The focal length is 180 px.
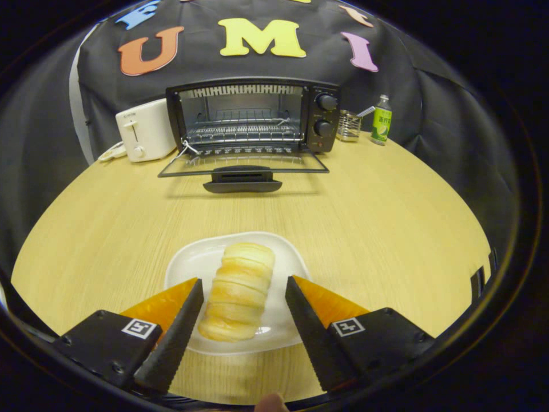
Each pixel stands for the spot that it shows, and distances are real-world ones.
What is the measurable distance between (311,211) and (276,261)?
9.9 centimetres

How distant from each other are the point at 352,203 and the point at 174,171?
322mm

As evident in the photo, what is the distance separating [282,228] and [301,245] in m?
0.034

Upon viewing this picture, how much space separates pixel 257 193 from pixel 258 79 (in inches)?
9.43

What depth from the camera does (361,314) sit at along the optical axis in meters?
0.080

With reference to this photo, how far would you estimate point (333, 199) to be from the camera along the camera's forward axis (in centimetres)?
27.5

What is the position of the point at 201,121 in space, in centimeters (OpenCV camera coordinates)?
(-18.3, -25.9, 41.0)

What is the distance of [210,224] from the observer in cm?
21.8

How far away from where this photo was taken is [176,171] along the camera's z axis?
0.313 meters

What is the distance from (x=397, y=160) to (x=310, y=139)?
0.312m

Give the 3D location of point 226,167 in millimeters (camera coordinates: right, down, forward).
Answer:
(-67, -62, 248)

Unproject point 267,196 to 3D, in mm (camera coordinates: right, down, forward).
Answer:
(-10, -16, 271)

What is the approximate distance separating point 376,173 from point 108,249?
0.506 metres

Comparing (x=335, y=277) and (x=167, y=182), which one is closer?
(x=335, y=277)

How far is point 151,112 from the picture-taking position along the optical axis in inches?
10.46

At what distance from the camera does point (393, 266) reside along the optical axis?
181mm

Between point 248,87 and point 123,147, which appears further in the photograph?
point 123,147

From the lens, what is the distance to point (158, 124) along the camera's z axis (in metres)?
0.294

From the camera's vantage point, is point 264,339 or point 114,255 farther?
point 114,255

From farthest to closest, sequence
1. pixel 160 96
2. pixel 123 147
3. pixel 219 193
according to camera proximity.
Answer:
pixel 160 96 > pixel 123 147 > pixel 219 193

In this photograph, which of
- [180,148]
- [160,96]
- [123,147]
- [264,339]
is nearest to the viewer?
[264,339]

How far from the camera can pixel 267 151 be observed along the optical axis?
1.151 feet

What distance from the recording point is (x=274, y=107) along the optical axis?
1.564ft
